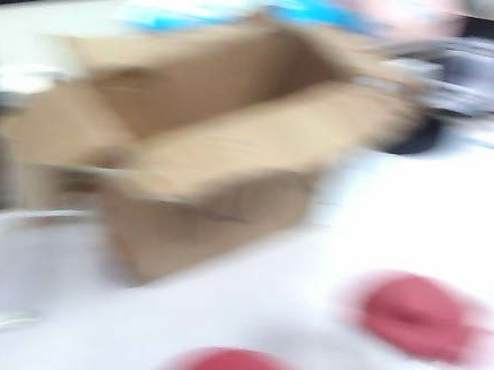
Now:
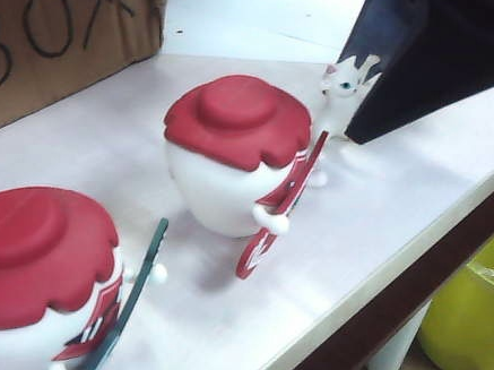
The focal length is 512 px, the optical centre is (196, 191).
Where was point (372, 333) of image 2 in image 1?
out of view
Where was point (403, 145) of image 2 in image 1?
out of view
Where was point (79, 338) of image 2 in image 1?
out of view
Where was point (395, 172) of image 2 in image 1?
out of view
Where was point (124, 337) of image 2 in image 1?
out of view
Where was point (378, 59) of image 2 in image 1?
out of view
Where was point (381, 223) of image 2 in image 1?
out of view
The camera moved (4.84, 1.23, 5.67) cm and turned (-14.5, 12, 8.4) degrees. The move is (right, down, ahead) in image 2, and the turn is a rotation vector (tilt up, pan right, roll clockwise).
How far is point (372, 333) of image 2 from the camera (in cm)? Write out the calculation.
In image 1: out of view, so can't triangulate
Depth by eye ≈ 30.9 cm
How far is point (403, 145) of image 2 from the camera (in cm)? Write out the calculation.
In image 1: out of view, so can't triangulate
Depth by eye ≈ 30.6 cm
